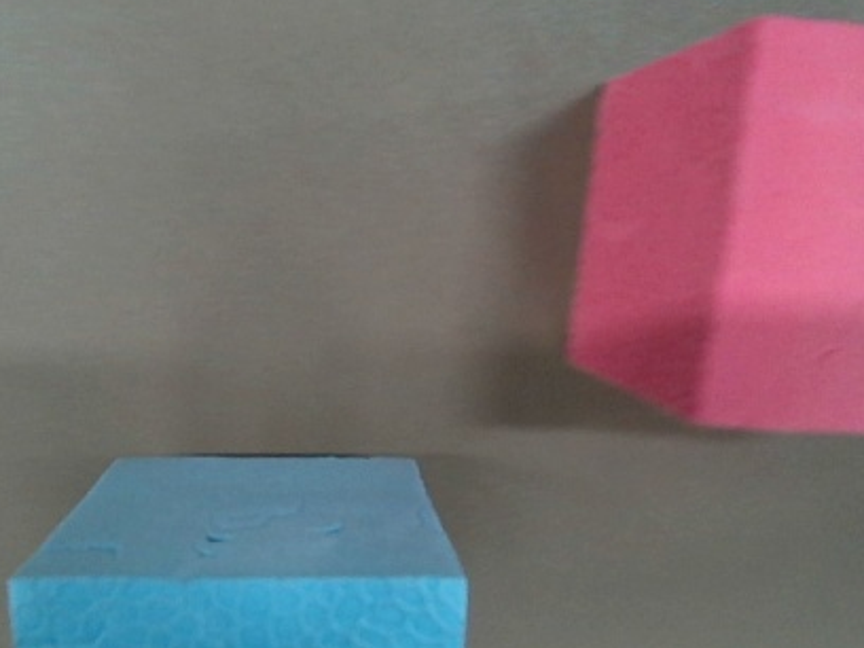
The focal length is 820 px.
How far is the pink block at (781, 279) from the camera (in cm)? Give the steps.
Real size ≈ 6.0 cm
Edges: (773, 429), (795, 19)
Size in pixels = √((795 - 773)² + (429 - 19)²) = 411 px
Distance from the camera = focal length × real size / size in pixels = 820 × 6.0 / 411 = 12.0 cm
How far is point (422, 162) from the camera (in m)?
0.172
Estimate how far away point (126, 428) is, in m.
0.178
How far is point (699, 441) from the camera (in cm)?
18.3
